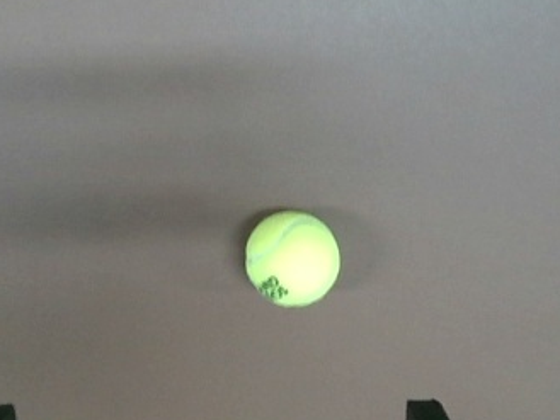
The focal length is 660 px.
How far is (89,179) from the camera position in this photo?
50.1 cm

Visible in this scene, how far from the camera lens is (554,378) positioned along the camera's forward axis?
54.9 centimetres

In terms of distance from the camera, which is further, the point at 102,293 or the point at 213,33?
the point at 102,293

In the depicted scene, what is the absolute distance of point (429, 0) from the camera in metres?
0.46

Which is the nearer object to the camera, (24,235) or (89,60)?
(89,60)

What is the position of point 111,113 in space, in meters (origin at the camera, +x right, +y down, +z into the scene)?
(-0.126, -0.073, 0.486)

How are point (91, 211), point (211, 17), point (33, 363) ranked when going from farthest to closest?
point (33, 363)
point (91, 211)
point (211, 17)

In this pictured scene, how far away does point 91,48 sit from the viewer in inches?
18.59

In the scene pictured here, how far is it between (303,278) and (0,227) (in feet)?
0.80

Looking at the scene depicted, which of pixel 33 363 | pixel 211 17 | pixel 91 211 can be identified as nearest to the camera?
pixel 211 17

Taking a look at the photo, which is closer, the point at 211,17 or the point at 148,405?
the point at 211,17

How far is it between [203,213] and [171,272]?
0.06 m

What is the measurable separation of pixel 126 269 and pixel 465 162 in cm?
27.5

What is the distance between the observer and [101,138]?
1.613ft

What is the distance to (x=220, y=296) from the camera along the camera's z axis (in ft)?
1.74

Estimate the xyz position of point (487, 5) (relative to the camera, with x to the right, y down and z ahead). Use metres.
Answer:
(0.147, -0.145, 0.464)

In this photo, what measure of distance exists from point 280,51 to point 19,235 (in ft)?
0.82

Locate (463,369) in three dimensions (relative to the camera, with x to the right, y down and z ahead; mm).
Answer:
(149, 130, 548)

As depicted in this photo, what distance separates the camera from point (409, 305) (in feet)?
1.74

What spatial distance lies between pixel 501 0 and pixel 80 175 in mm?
335

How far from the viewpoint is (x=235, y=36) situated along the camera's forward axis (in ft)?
1.54

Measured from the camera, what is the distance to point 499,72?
1.567 ft

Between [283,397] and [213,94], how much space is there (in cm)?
25.7
